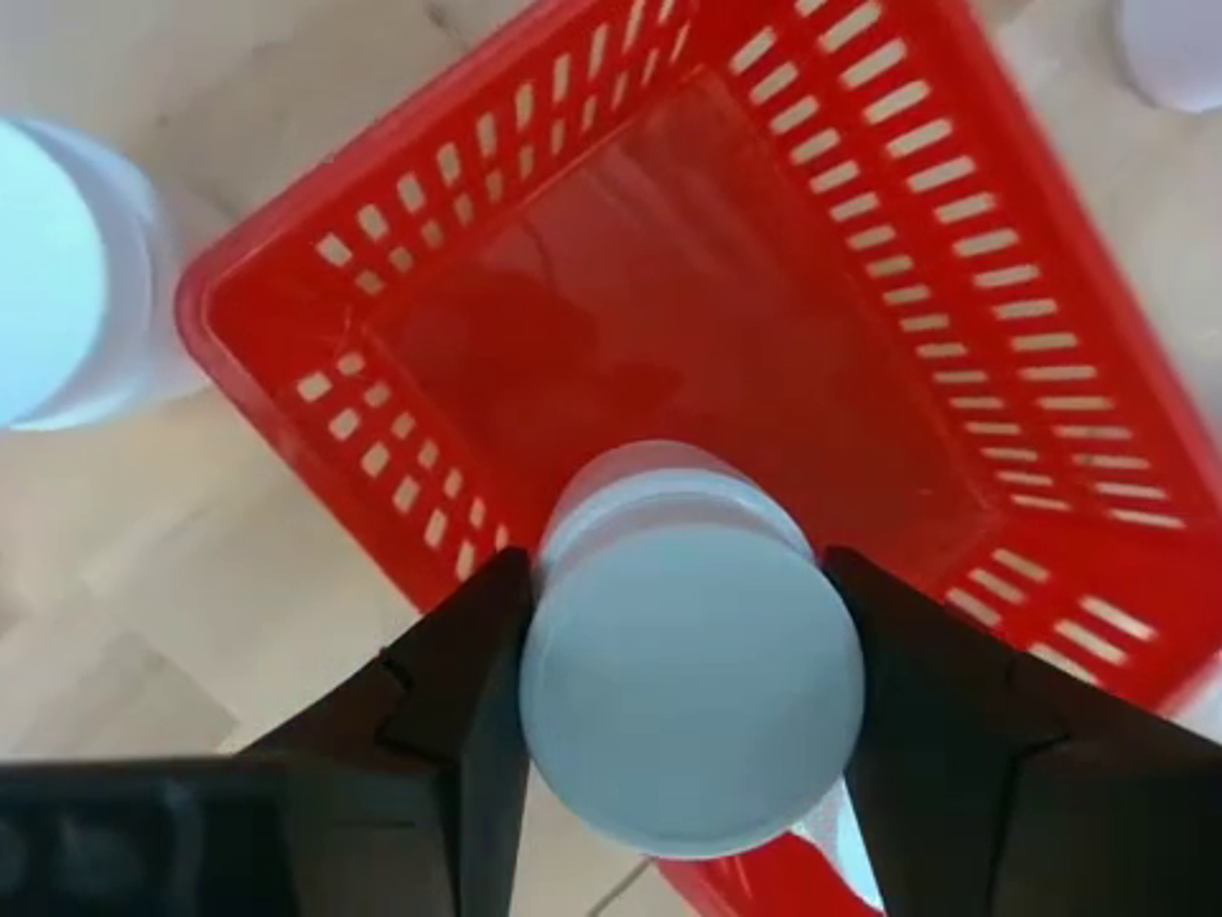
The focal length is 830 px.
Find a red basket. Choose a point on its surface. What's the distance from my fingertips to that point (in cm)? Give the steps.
Where the fingertips would meet: pixel (694, 599), depth ≈ 10.9 cm
Red basket: pixel (874, 306), depth ≈ 17.7 cm
Forward = object depth - fingertip depth = 17.7 - 10.9 = 6.8 cm
Right of the fingertips ≈ 4.5 cm
Down from the fingertips ≈ -5.1 cm
Straight-line distance = √(forward² + right² + down²) = √(6.8² + 4.5² + (-5.1)²) = 9.6 cm
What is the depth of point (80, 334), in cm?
9.0
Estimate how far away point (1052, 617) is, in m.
0.168
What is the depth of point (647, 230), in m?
0.168
